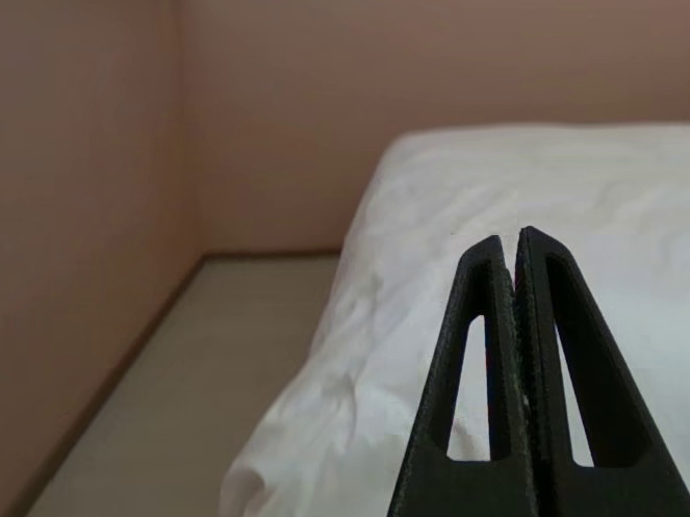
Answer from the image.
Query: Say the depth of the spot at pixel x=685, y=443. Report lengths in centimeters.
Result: ~57.9cm
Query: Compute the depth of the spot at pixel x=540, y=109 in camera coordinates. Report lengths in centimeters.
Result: ~279.1cm
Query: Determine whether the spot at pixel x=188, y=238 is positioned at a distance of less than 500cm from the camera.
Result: yes
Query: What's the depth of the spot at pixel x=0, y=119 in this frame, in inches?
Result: ~58.7in
